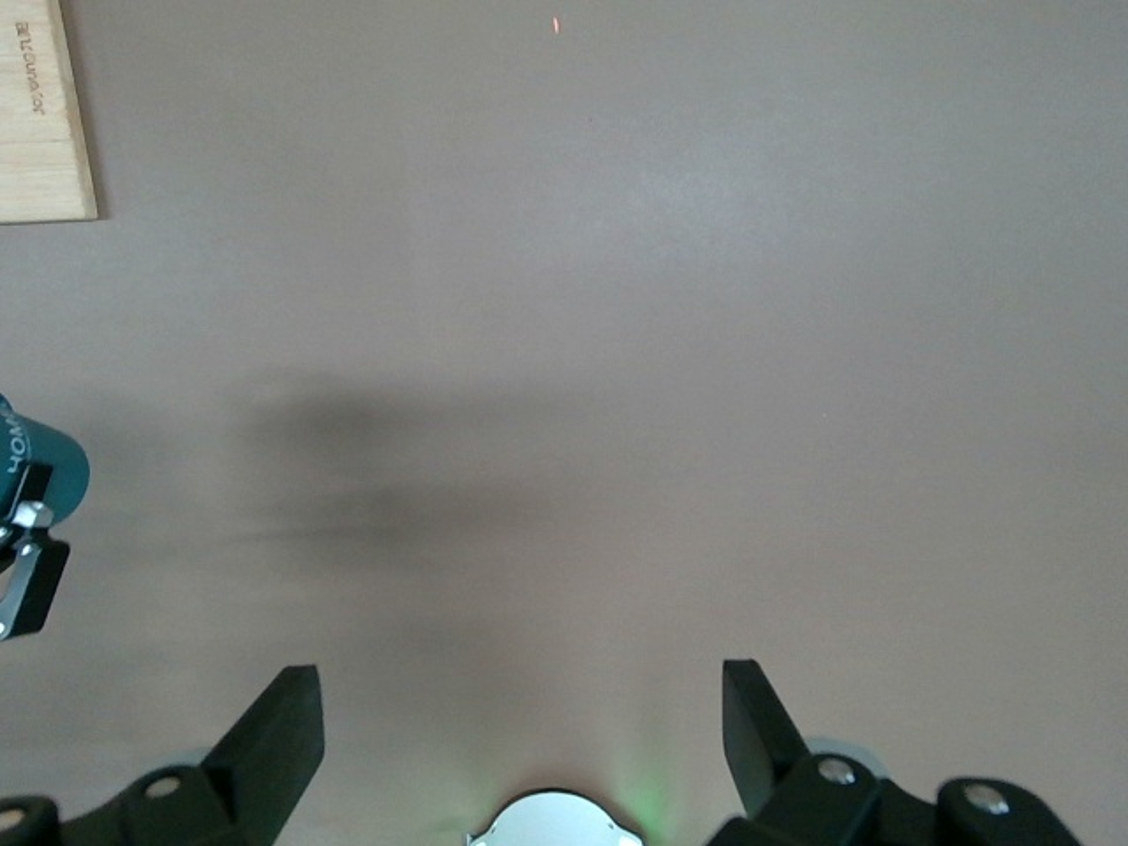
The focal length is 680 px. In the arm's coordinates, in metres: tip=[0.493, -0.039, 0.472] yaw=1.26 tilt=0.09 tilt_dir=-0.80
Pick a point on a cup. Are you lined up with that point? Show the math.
Cup: pixel (66, 466)
Spot straight below the gripper: (572, 393)
Offset right in the picture ≈ -0.318 m
Offset up in the picture ≈ -0.014 m
Picture right, in the arm's axes = (cos(yaw), sin(yaw)) = (cos(1.26), sin(1.26)) = (0.306, 0.952)
Picture up, in the arm's axes = (-sin(yaw), cos(yaw)) = (-0.952, 0.306)
Move = offset right * picture right + offset up * picture up = -0.318 * (0.306, 0.952) + (-0.014) * (-0.952, 0.306) = (-0.084, -0.307) m
Target = tip + move = (0.493, -0.039) + (-0.084, -0.307) = (0.409, -0.346) m
Length of the move = sqrt((-0.084)^2 + (-0.307)^2) = 0.318 m
Lined up (within 0.02 m)? 0.318 >= 0.02, so no
